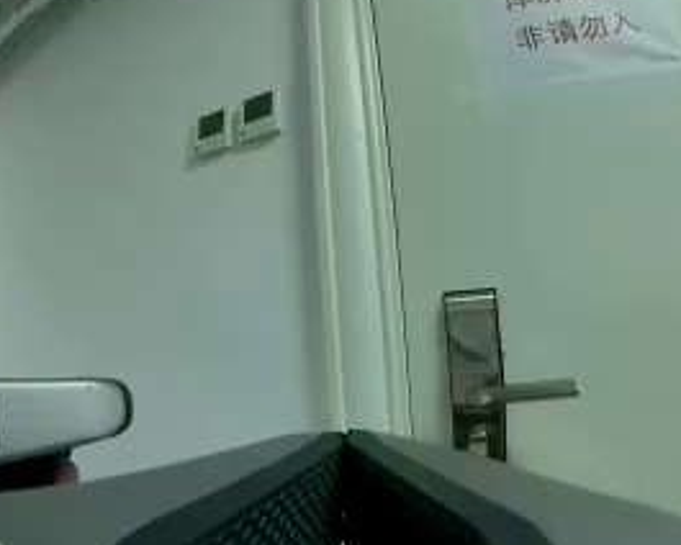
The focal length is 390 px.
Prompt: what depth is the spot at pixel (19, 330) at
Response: The depth is 104.3 centimetres.

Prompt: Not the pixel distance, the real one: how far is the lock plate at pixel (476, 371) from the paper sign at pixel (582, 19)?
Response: That's roughly 51.7 centimetres.

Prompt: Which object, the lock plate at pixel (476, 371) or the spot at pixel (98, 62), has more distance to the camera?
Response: The farther one is the spot at pixel (98, 62).

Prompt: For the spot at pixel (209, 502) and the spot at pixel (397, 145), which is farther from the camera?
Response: The spot at pixel (397, 145) is deeper.

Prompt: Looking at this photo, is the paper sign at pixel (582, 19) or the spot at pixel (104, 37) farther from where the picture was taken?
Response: That would be the spot at pixel (104, 37).

